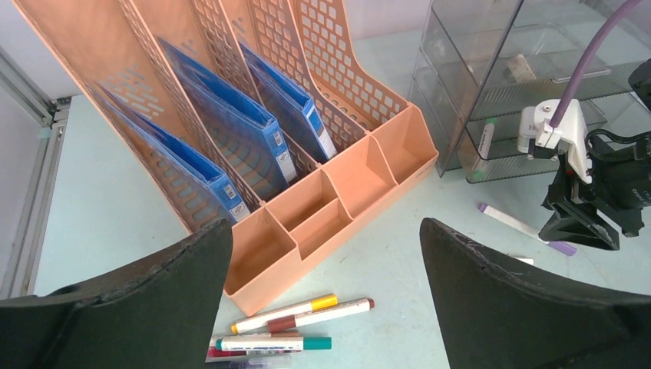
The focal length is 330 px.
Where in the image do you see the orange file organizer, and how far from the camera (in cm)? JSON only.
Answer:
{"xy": [322, 184], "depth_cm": 40.6}

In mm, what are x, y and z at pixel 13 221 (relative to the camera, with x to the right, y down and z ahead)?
(-467, 54, 487)

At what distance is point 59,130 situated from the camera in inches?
22.66

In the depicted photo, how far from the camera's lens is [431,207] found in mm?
458

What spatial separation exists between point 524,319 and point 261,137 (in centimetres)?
30.1

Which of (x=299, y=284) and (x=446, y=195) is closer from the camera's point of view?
(x=299, y=284)

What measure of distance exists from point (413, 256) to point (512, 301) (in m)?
0.357

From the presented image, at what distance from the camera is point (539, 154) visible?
299 millimetres

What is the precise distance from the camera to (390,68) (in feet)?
2.051

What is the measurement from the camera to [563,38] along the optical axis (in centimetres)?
49.2

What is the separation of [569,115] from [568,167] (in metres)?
0.055

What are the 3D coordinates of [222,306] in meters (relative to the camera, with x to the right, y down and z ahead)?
(-0.124, 0.143, 0.389)

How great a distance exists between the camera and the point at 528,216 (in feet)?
1.470

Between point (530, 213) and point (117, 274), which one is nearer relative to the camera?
point (117, 274)

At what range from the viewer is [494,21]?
0.314m

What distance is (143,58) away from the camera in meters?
0.414

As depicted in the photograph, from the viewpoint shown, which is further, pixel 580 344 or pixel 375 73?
pixel 375 73
